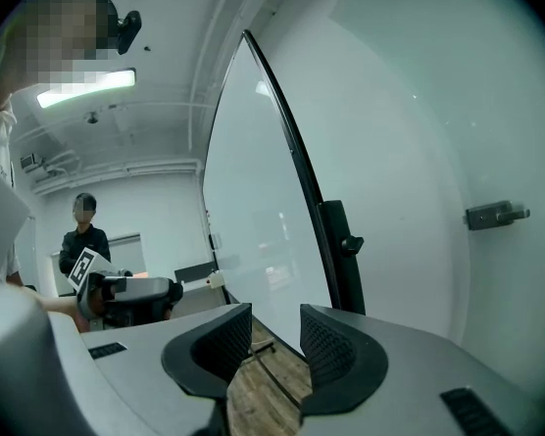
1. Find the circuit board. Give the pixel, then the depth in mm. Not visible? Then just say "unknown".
unknown
2. Is the board @ (255, 205) set back farther from the camera than point (213, 301)? Not visible? Then just say "unknown".
No.
3. Checking: how far is point (215, 296) from point (270, 364)?
1677 mm.
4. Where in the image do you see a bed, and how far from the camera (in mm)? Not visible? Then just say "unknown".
unknown
